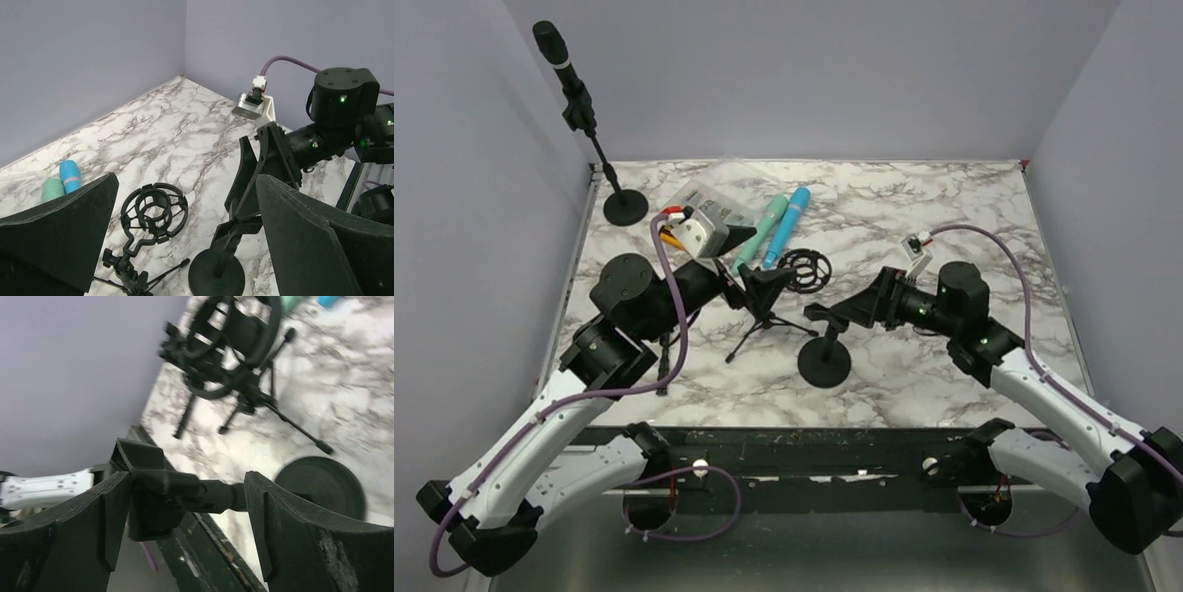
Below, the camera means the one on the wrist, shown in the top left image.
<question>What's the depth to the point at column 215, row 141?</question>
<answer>Close to 74.3 centimeters.</answer>
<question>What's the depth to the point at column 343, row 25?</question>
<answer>Close to 61.0 centimeters.</answer>
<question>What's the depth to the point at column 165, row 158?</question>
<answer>Close to 67.8 centimeters.</answer>
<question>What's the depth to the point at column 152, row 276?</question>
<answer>Close to 46.2 centimeters.</answer>
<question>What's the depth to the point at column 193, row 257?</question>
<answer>Close to 49.2 centimeters.</answer>
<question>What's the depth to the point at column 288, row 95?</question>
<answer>Close to 80.0 centimeters.</answer>
